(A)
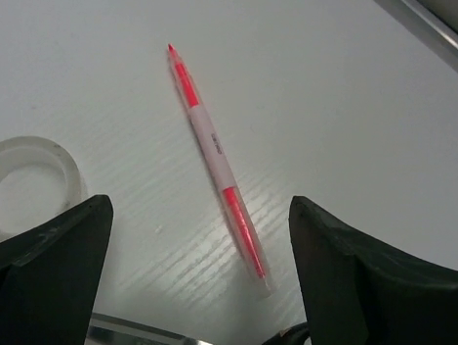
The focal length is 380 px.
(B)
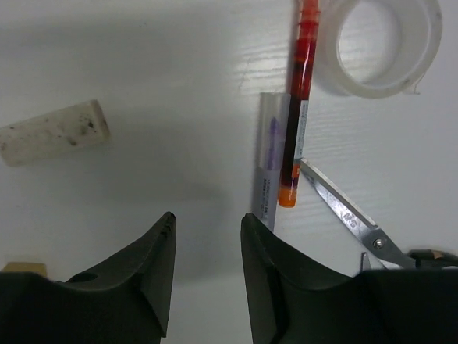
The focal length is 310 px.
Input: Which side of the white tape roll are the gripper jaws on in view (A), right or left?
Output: right
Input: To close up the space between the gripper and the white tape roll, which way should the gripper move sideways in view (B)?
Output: right
